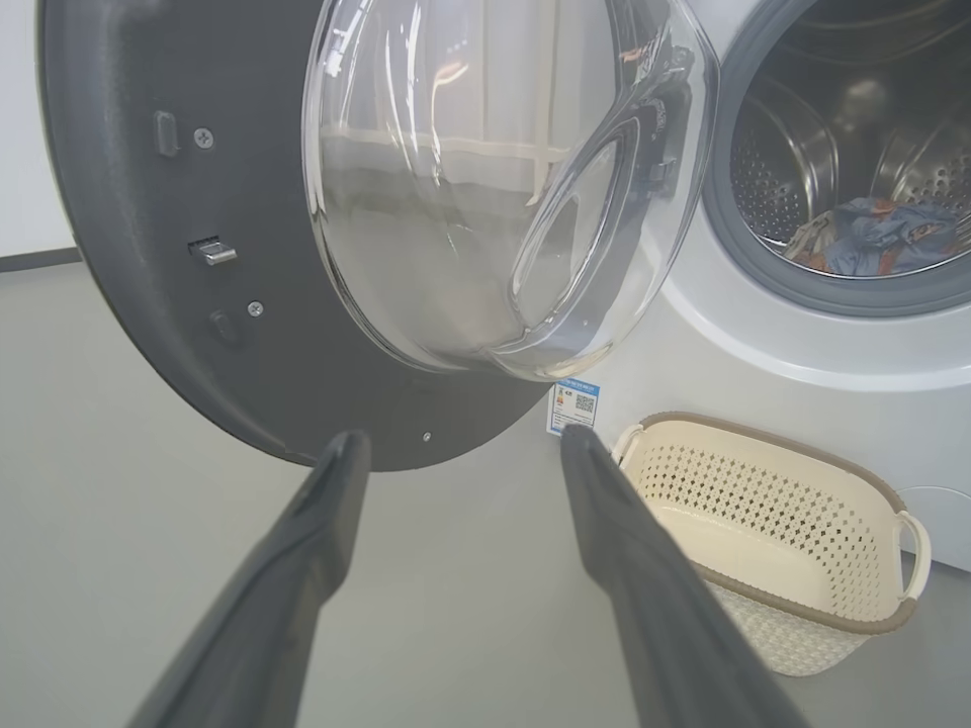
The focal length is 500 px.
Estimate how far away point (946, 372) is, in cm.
46.2
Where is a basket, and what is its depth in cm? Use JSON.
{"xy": [783, 519], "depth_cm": 58.9}
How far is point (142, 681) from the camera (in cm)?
46.7
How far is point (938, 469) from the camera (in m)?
0.498
